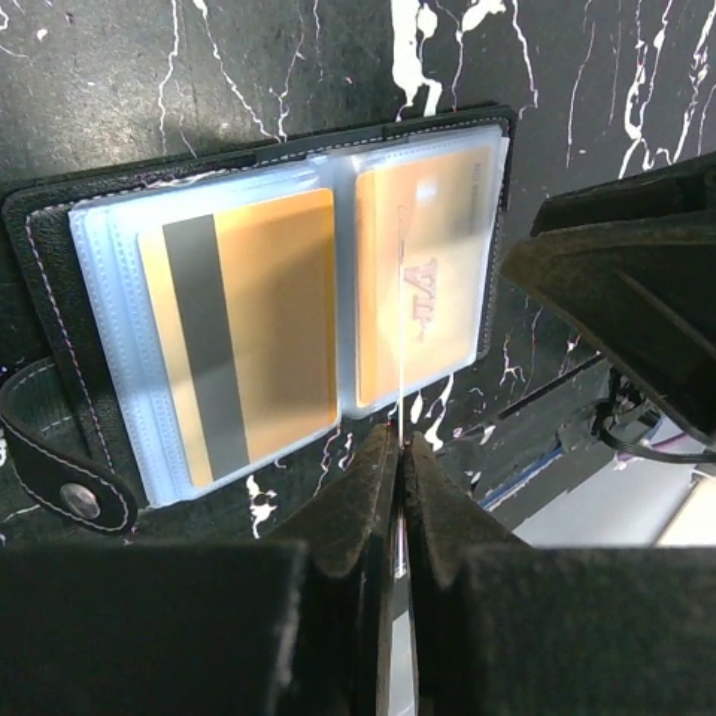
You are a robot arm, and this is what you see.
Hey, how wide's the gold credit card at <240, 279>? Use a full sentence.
A grasp on the gold credit card at <240, 279> requires a jaw opening of about 5.3 centimetres.
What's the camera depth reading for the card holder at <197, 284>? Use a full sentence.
The card holder at <197, 284> has a depth from the camera of 14.7 centimetres.
